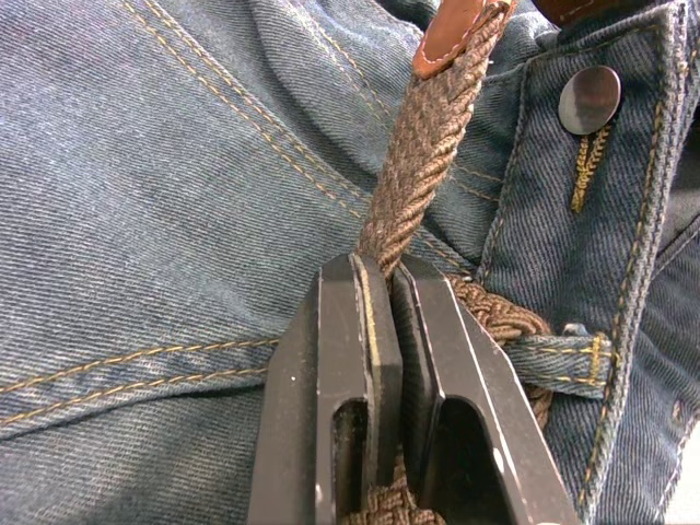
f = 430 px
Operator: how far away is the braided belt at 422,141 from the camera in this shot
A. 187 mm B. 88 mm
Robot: B
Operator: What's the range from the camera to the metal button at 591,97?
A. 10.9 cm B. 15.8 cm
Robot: A
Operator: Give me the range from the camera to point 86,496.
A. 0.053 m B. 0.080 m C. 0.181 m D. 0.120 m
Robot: B
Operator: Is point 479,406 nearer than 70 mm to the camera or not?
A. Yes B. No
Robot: A
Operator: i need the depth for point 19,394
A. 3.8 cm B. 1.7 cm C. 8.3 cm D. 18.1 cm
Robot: C
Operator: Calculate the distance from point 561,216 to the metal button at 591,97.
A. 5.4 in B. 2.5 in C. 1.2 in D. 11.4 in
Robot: C
